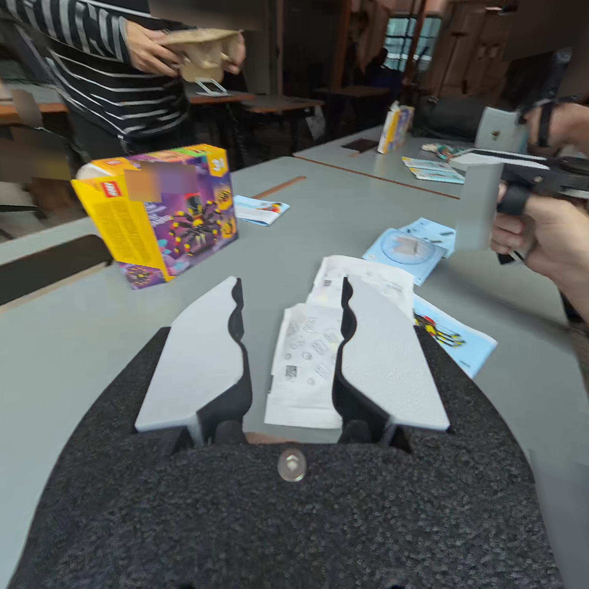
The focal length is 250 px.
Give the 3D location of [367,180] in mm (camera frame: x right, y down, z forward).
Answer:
(215, -338, 731)

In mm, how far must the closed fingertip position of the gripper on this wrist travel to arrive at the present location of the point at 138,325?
239

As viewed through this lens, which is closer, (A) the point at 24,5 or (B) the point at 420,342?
(B) the point at 420,342

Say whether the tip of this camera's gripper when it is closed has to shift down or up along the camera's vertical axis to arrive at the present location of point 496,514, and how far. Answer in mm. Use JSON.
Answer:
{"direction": "down", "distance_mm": 51}

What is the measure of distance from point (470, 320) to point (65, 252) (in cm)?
60.2

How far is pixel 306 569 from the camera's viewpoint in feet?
0.12

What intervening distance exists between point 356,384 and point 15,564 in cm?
24.7

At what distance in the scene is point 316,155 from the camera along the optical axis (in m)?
0.91

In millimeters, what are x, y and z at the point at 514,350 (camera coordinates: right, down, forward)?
(261, 66, 293)

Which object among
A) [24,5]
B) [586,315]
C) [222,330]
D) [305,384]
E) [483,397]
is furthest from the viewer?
[24,5]

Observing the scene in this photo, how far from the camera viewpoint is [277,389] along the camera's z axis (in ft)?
0.77

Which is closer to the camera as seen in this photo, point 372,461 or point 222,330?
point 372,461

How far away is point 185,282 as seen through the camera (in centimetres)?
35.1

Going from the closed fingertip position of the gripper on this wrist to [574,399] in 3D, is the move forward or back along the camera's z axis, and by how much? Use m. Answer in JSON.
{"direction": "forward", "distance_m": 0.108}

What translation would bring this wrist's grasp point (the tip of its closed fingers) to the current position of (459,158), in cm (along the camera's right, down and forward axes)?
(19.6, -15.2, 15.0)

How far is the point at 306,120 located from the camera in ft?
12.47

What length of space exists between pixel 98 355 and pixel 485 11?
22.101 feet

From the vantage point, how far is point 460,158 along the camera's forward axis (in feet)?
0.96

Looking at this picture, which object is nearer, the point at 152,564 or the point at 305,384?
the point at 152,564

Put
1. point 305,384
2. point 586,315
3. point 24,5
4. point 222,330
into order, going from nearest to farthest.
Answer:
point 222,330
point 305,384
point 586,315
point 24,5

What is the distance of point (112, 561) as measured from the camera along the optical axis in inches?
1.50

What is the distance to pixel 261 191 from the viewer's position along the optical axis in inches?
24.50

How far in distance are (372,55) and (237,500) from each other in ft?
20.78

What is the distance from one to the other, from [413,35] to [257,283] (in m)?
6.25

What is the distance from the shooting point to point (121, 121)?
68.4 centimetres

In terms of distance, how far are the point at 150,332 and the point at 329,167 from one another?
29.33 inches

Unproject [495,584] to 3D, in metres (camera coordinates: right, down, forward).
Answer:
(0.030, 0.043, 0.037)
